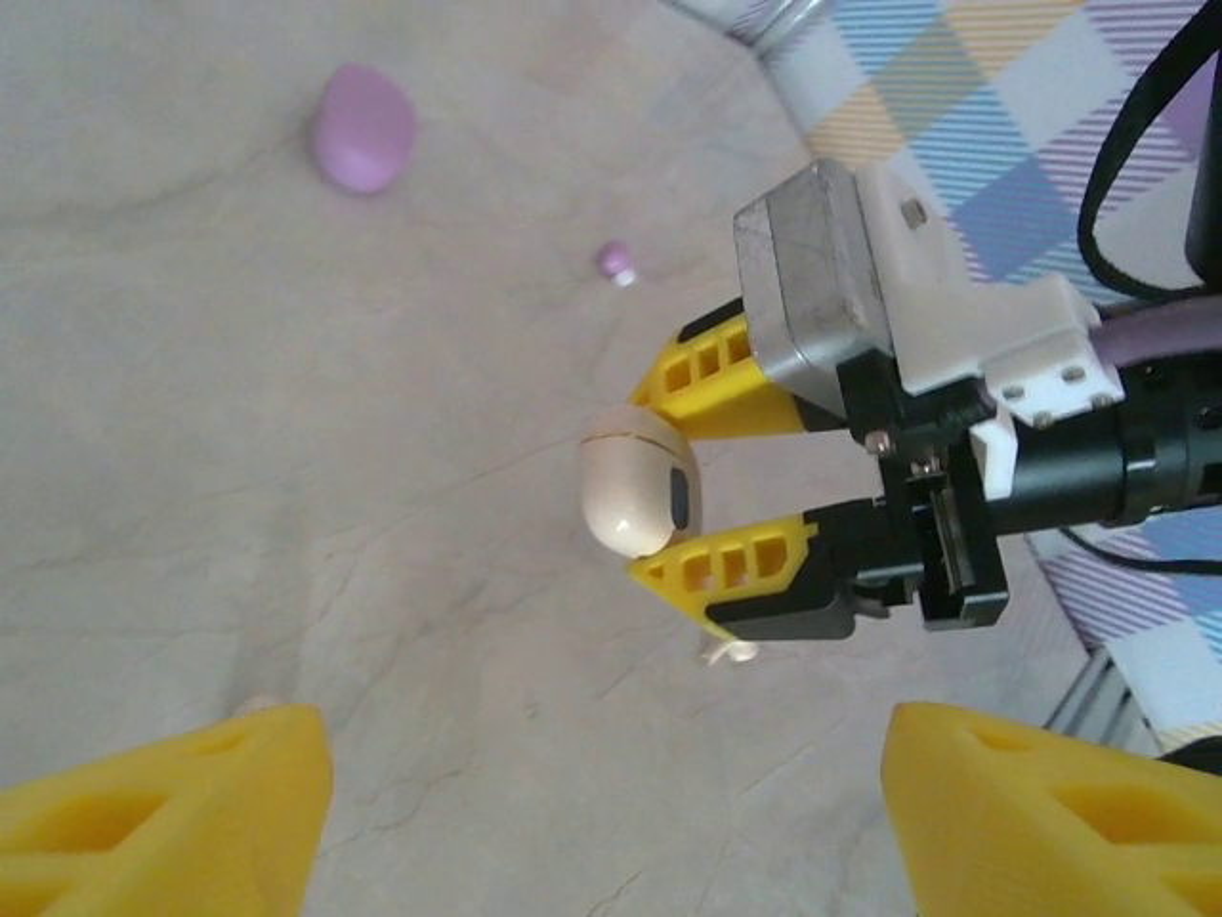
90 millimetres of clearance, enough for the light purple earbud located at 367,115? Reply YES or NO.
YES
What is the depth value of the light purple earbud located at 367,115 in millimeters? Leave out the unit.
320
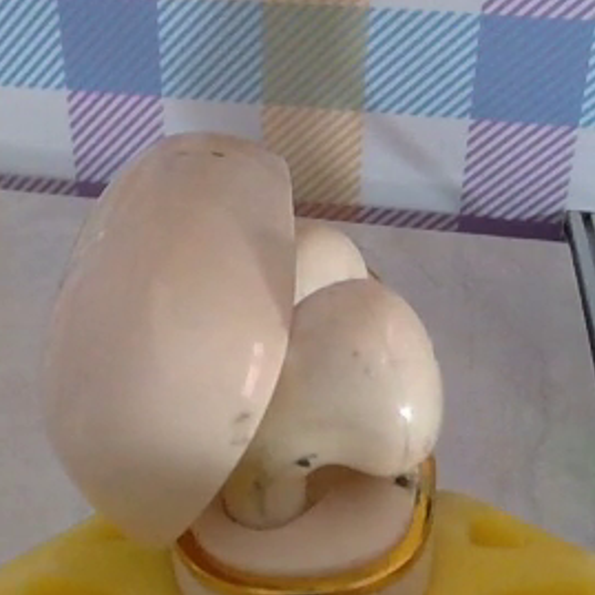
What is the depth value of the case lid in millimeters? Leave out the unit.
74
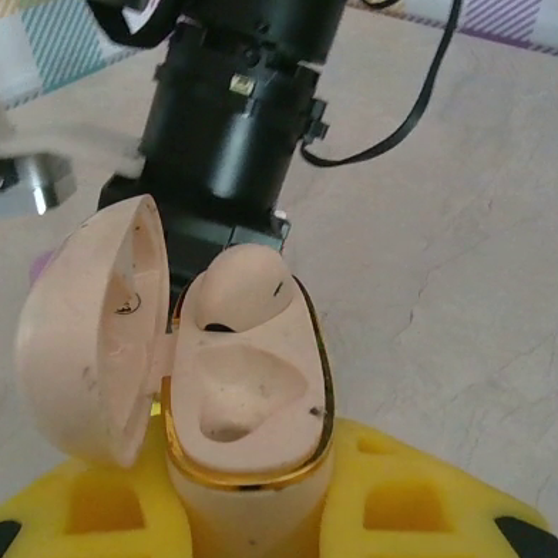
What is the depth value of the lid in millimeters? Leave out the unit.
62
